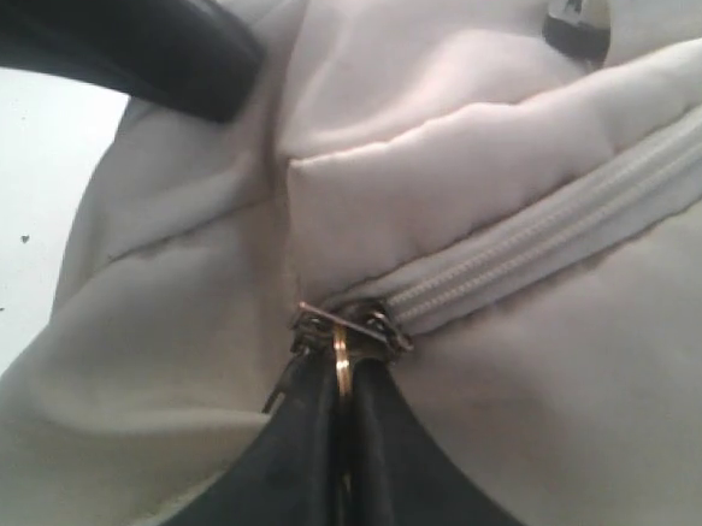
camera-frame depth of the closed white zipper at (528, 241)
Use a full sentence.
From the viewpoint of this photo, the closed white zipper at (528, 241) is 12.3 centimetres away.

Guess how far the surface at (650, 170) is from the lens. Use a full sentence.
The camera sees the surface at (650, 170) at a depth of 12.5 centimetres.

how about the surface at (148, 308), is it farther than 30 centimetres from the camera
nope

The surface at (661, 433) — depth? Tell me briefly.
The scene depth at the surface at (661, 433) is 12.6 centimetres.

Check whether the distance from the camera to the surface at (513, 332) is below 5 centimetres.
nope

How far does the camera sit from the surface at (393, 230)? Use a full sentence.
From where the picture was taken, the surface at (393, 230) is about 12.6 centimetres away.

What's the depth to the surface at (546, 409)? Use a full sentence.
The photo places the surface at (546, 409) at a depth of 12.5 centimetres.

